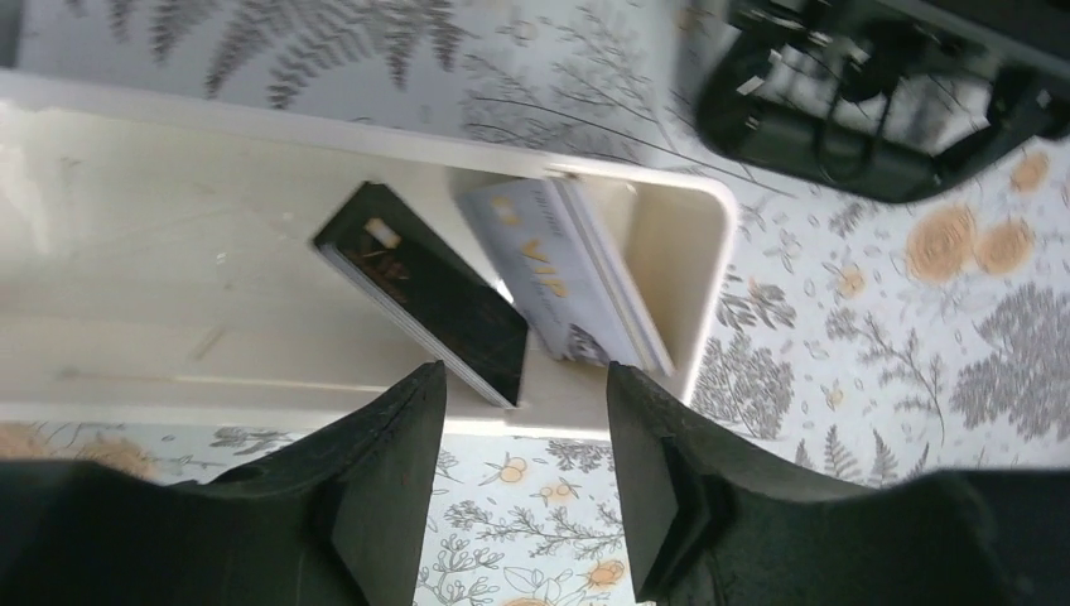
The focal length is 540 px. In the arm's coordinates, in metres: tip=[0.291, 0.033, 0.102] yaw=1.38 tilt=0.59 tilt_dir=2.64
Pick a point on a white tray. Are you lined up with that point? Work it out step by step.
White tray: at (183, 321)
Where the gripper would land: (495, 299)
Offset right in the image ≈ -0.120 m
Offset up in the image ≈ -0.005 m
Image right, in the arm's axes = (cos(yaw), sin(yaw)) = (cos(1.38), sin(1.38)) = (0.190, 0.982)
Image up, in the arm's axes = (-sin(yaw), cos(yaw)) = (-0.982, 0.190)
Move = offset right × image right + offset up × image up = -0.120 × (0.190, 0.982) + (-0.005) × (-0.982, 0.190) = (-0.018, -0.119) m
New position = tip + move = (0.291, 0.033) + (-0.018, -0.119) = (0.273, -0.086) m
Length of the move = √((-0.018)² + (-0.119)²) = 0.120 m
Lined up (within 0.02 m)? 0.120 ≥ 0.02, so no
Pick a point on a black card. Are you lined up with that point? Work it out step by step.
Black card: at (376, 240)
Where the gripper would land: (495, 299)
Offset right in the image ≈ -0.042 m
Offset up in the image ≈ 0.030 m
Image right, in the arm's axes = (cos(yaw), sin(yaw)) = (cos(1.38), sin(1.38)) = (0.190, 0.982)
Image up, in the arm's axes = (-sin(yaw), cos(yaw)) = (-0.982, 0.190)
Move = offset right × image right + offset up × image up = -0.042 × (0.190, 0.982) + 0.030 × (-0.982, 0.190) = (-0.037, -0.036) m
New position = tip + move = (0.291, 0.033) + (-0.037, -0.036) = (0.254, -0.003) m
Length of the move = √((-0.037)² + (-0.036)²) = 0.052 m
Lined up (within 0.02 m)? 0.052 ≥ 0.02, so no
